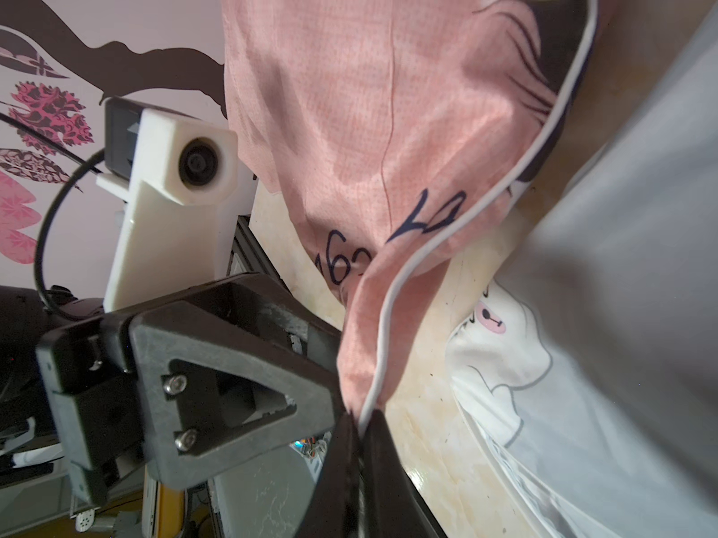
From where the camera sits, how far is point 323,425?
0.336 feet

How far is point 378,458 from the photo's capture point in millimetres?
69

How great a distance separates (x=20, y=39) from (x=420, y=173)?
0.525m

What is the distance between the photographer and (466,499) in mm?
212

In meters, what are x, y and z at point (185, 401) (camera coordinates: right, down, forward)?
(-0.066, 0.046, 0.116)

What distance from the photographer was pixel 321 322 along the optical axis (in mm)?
140

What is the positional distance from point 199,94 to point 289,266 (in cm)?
28.8

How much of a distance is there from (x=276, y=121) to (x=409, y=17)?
0.232 feet

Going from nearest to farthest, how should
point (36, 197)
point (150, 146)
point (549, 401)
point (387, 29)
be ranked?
point (387, 29) < point (150, 146) < point (549, 401) < point (36, 197)

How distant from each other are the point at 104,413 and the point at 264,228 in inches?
16.77

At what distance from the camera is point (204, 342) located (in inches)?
4.18

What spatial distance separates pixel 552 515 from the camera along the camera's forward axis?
171 millimetres

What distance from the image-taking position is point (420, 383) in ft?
0.810

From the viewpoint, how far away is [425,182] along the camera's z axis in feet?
0.344

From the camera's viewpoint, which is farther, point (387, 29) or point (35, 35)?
point (35, 35)

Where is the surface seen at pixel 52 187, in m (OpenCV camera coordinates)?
(-0.426, -0.106, 0.425)

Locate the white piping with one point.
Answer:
[390,298]

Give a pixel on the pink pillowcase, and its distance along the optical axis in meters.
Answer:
(315, 116), 0.122 meters

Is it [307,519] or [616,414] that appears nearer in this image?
[307,519]
